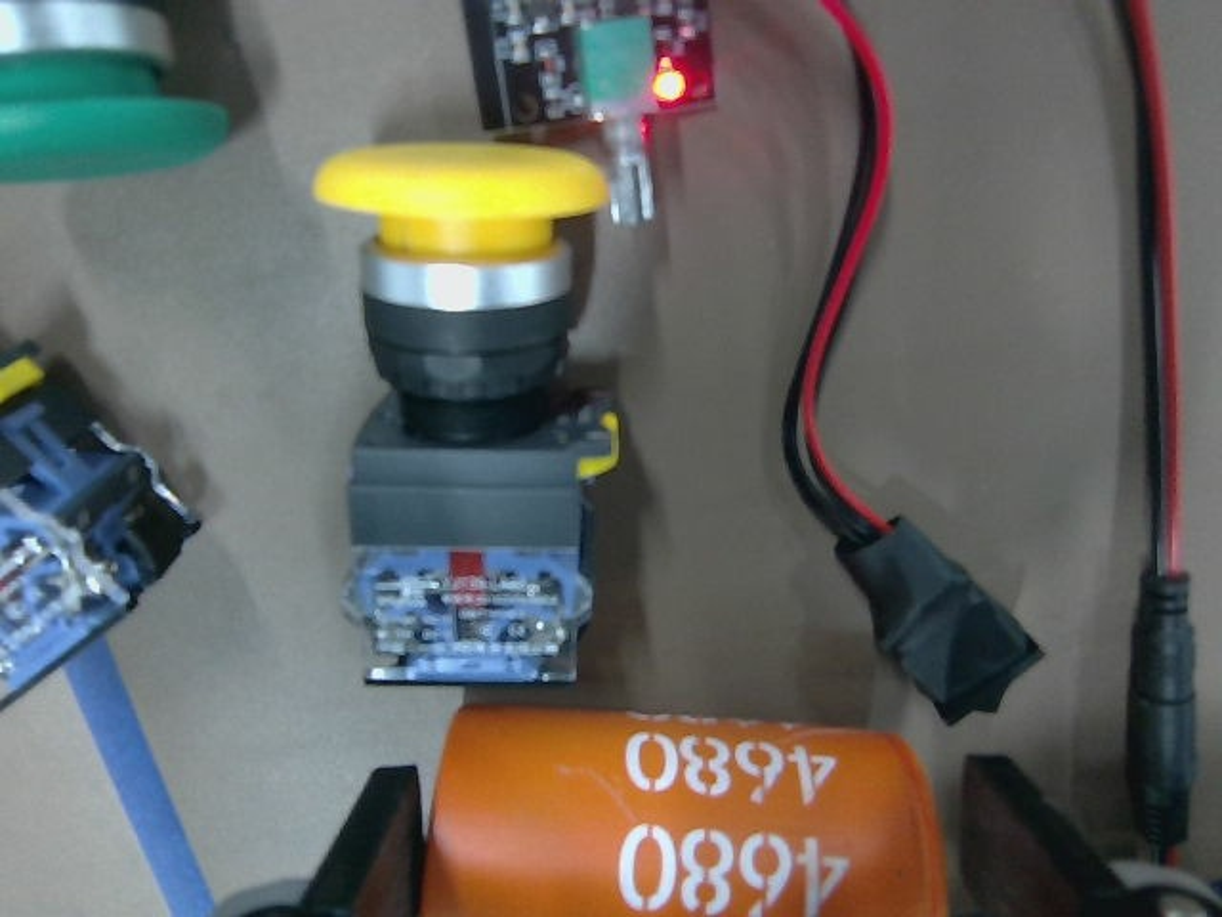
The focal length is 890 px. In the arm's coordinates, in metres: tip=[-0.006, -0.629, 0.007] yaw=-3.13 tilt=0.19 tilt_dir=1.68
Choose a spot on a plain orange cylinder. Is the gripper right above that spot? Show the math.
Plain orange cylinder: at (569, 812)
Going straight down, the gripper lands at: (678, 733)
Error right in the image ≈ -0.020 m
Error up in the image ≈ 0.016 m, after correcting for the viewing angle (in raw pixels, the point is below the landing spot)
Image right, in the arm's axes = (cos(yaw), sin(yaw)) = (cos(-3.13), sin(-3.13)) = (-1.000, -0.012)
Image up, in the arm's axes = (-sin(yaw), cos(yaw)) = (0.012, -1.000)
Move = error right × image right + error up × image up = -0.020 × (-1.000, -0.012) + 0.016 × (0.012, -1.000) = (0.020, -0.016) m
New position = tip + move = (-0.006, -0.629) + (0.020, -0.016) = (0.014, -0.645) m
Length of the move = √(0.020² + (-0.016)²) = 0.026 m
Lined up (within 0.02 m)? 0.026 ≥ 0.02, so no
